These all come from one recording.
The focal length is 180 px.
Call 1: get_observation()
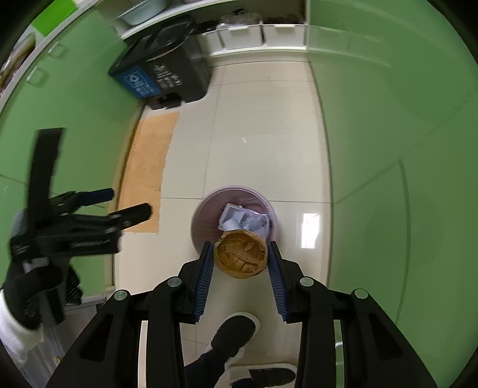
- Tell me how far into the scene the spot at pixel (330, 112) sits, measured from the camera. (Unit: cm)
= 51.7
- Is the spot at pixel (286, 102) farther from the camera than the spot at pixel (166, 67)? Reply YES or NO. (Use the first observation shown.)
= YES.
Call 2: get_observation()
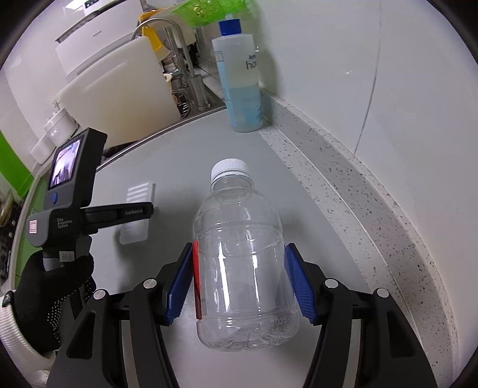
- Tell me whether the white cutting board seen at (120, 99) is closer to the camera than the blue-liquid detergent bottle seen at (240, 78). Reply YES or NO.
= NO.
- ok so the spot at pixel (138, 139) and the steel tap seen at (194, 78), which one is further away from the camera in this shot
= spot at pixel (138, 139)
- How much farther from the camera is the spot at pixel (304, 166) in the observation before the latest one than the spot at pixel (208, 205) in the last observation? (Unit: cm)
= 51.6
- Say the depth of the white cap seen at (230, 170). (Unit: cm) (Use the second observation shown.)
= 12.9
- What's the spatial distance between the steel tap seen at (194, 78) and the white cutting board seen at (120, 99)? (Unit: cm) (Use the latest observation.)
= 18.2
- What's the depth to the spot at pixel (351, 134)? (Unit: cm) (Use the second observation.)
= 16.8
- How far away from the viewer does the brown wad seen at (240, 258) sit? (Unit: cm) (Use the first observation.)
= 12.0
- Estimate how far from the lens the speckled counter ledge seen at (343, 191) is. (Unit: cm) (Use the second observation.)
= 20.8
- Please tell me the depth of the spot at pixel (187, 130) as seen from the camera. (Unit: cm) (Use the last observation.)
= 36.9
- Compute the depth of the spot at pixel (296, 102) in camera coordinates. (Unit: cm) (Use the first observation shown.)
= 68.9
